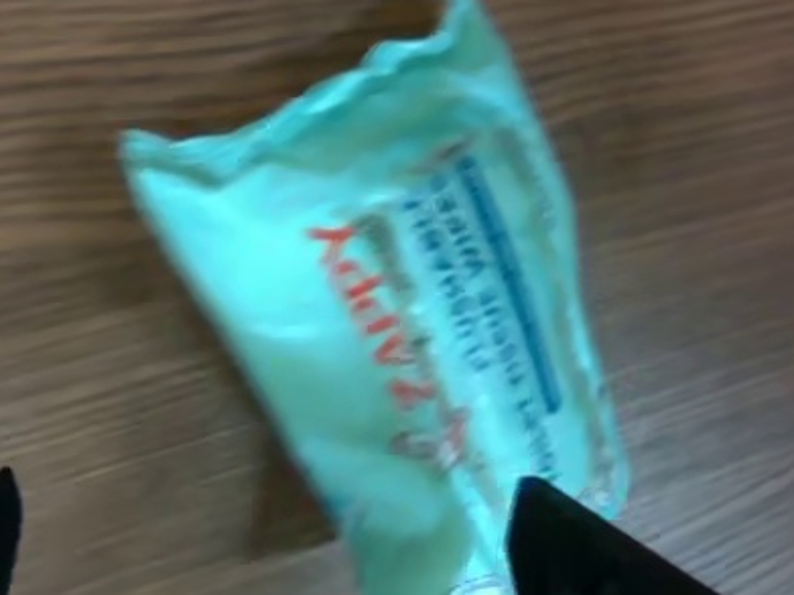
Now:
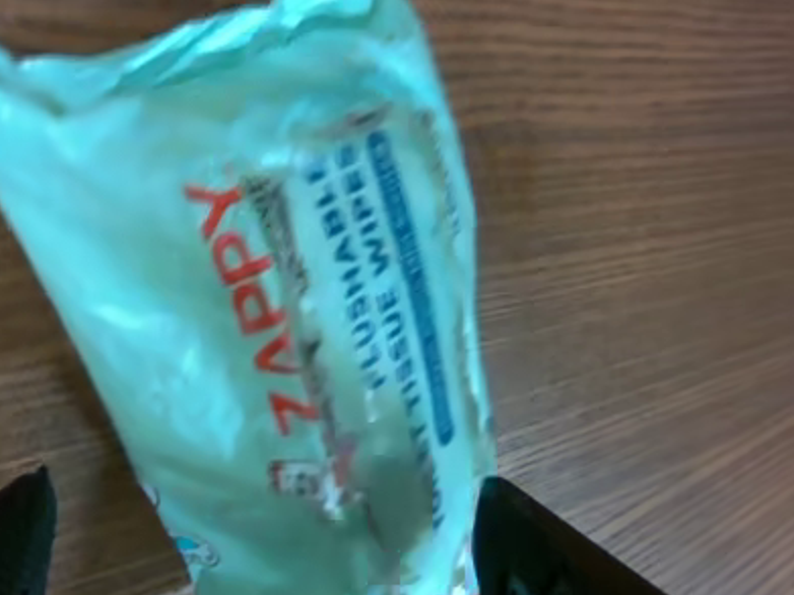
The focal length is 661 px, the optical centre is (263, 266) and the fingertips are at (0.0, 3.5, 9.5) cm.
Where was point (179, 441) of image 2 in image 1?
[321, 421]
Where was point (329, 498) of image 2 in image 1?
[447, 461]
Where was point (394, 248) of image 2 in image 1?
[489, 252]
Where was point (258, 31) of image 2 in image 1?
[357, 87]
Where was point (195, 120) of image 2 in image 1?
[314, 175]
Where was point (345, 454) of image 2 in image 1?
[458, 425]
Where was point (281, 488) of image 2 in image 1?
[406, 454]
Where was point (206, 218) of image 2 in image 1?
[327, 251]
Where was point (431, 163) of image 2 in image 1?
[520, 172]
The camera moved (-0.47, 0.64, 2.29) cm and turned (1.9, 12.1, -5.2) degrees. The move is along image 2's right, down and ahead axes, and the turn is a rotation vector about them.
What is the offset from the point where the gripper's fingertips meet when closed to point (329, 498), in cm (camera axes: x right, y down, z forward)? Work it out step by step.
In image 1: (447, 461)
Lens distortion: small
Corrected for the turn = (447, 461) rotated by (-1.9, -12.1, 5.2) degrees = (285, 488)
Shift in x = 285 - 329 = -44 px
Pixels from centre = 285 - 263 = 22 px
Depth = (focal length × move right - pixels from centre × move ahead) / shift = (661 × (-0.47) - 22 × 2.29) / (-44) = (-310.67 - 50.38) / (-44) = -361.05 / (-44) = 8.2 cm
Right of the camera = (x - centre x) × depth / focal length = (329 - 263) × 8.2 / 661 = 0.8 cm
Down from the camera = (y - centre y) × depth / focal length = (498 - 266) × 8.2 / 661 = 2.9 cm
Offset = (right, down, depth) - fingertips = (0.8, 2.9, 8.2) - (0.0, 3.5, 9.5) = (0.8, -0.6, -1.3) cm
Would closing now pinch that exact spot? maybe
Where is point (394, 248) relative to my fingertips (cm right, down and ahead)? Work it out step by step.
In image 1: (489, 252)
Lens distortion: small
Corrected for the turn = (489, 252) rotated by (-1.9, -12.1, 5.2) degrees = (341, 288)
Shift in x = 341 - 394 = -53 px
Pixels from centre = 341 - 263 = 78 px
Depth = (focal length × move right - pixels from centre × move ahead) / shift = (661 × (-0.47) - 78 × 2.29) / (-53) = (-310.67 - 178.62) / (-53) = -489.29 / (-53) = 9.2 cm
Right of the camera = (x - centre x) × depth / focal length = (394 - 263) × 9.2 / 661 = 1.8 cm
Down from the camera = (y - centre y) × depth / focal length = (248 - 266) × 9.2 / 661 = -0.3 cm
Offset = (right, down, depth) - fingertips = (1.8, -0.3, 9.2) - (0.0, 3.5, 9.5) = (1.8, -3.8, -0.3) cm
Would closing now pinch that exact spot? no
